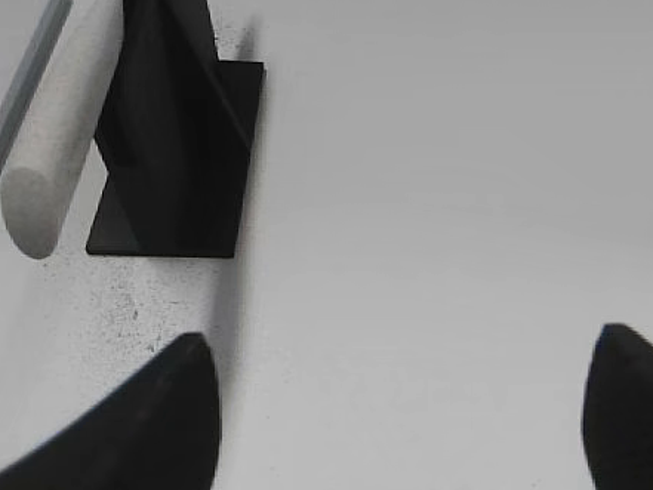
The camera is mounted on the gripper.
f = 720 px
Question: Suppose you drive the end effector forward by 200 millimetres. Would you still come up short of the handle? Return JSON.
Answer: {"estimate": false}

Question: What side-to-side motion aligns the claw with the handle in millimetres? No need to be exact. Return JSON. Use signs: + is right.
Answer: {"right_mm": -118}

